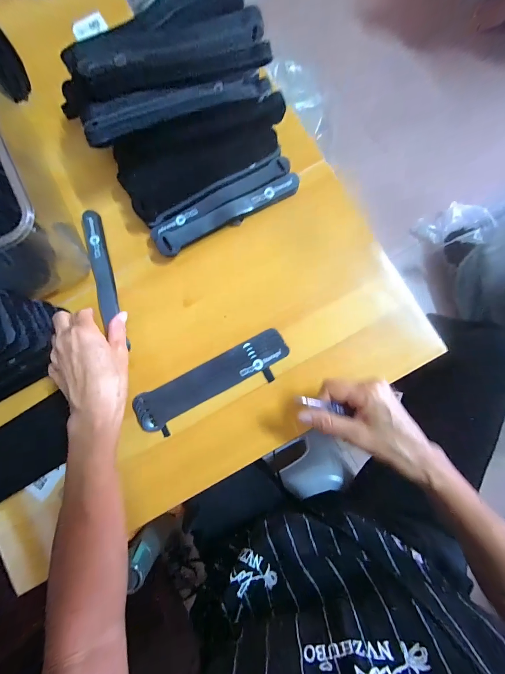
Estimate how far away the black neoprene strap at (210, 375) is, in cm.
37.3
